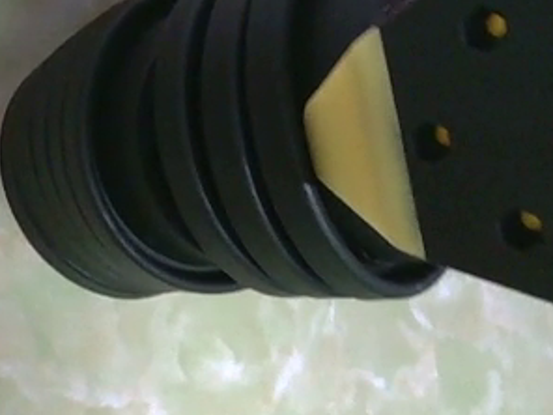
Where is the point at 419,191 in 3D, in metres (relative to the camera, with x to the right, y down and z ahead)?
(0.021, -0.002, 0.116)

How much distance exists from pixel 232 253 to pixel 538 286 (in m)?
0.073

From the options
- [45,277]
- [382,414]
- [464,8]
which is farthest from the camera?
[382,414]

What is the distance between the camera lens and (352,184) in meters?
0.132

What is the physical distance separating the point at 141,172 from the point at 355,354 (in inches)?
6.62

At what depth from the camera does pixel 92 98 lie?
18.2cm

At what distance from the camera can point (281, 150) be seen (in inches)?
5.65

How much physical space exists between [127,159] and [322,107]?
6.3 centimetres

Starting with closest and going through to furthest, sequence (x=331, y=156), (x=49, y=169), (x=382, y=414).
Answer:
(x=331, y=156), (x=49, y=169), (x=382, y=414)

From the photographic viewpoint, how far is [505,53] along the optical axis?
0.102m

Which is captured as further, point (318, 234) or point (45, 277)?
point (45, 277)

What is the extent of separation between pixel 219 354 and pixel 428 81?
0.575ft

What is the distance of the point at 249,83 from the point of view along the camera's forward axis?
14.6 cm

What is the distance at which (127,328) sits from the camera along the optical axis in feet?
0.790

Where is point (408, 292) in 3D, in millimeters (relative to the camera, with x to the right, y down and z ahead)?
(29, 19, 169)

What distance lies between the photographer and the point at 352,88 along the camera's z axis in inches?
4.79

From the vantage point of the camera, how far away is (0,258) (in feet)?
0.707

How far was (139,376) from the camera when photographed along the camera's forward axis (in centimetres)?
24.0

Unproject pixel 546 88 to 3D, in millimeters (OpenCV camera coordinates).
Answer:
(35, -15, 100)

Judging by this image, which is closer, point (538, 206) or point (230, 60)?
point (538, 206)

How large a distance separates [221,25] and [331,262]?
54mm

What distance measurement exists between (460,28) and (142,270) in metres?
0.115
